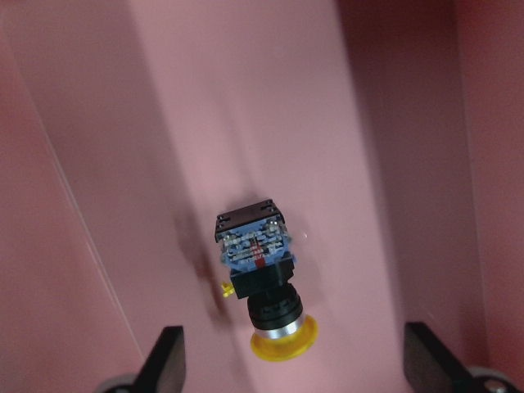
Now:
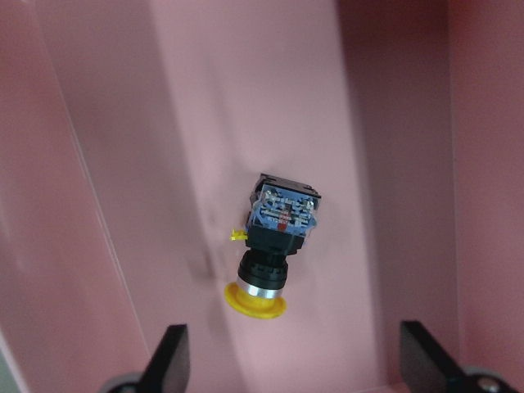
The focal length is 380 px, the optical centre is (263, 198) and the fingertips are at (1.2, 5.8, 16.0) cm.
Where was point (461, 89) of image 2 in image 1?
[473, 84]
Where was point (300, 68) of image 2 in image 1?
[304, 74]
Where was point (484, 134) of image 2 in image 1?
[502, 131]
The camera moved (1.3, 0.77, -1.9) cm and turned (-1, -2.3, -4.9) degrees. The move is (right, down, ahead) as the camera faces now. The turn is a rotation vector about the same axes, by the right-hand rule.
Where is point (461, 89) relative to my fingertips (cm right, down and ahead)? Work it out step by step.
Match in image 1: (473, 84)
Lens distortion: small
With the camera's turn undone = (473, 84) rotated by (1, 2.3, 4.9) degrees = (504, 93)
Disparity in x = 504 - 461 = 43 px
Pixels from centre = 504 - 263 = 241 px
Depth = (focal length * move right - pixels from centre * move ahead) / disparity = (380 * 1.3 - 241 * (-1.9)) / 43 = (494 - (-457.9)) / 43 = 951.9 / 43 = 22.1 cm
Right of the camera = (x - centre x) * depth / focal length = (461 - 263) * 22.1 / 380 = 11.5 cm
Down from the camera = (y - centre y) * depth / focal length = (89 - 198) * 22.1 / 380 = -6.3 cm
From the fingertips = (right, down, depth) - fingertips = (11.5, -6.3, 22.1) - (1.2, 5.8, 16.0) = (10.3, -12.1, 6.1) cm
Between the fingers? no
